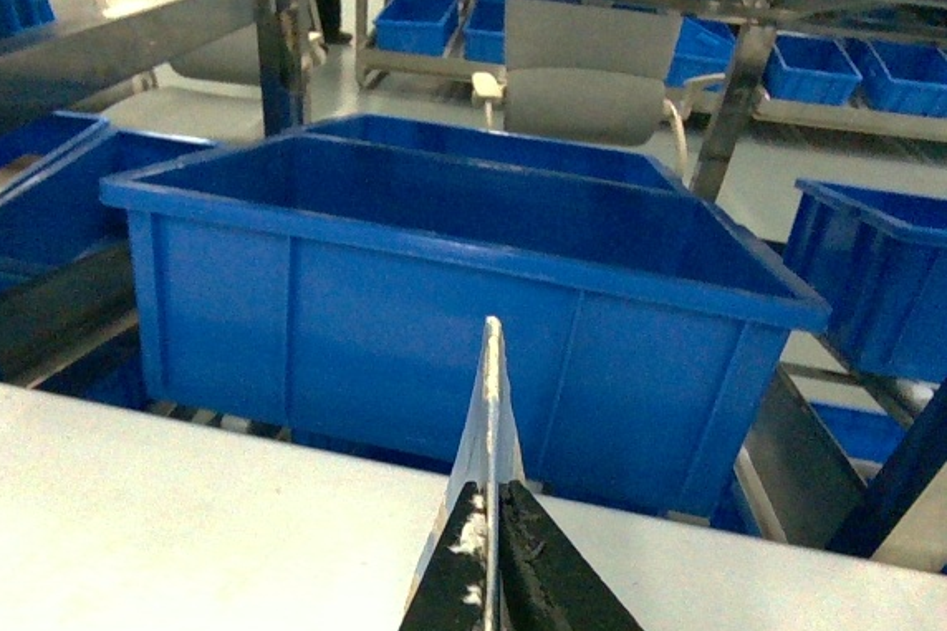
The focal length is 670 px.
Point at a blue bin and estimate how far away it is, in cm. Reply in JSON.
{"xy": [323, 277], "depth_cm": 44.0}
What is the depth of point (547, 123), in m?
1.553
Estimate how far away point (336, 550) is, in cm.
36.2
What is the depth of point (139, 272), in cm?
46.7
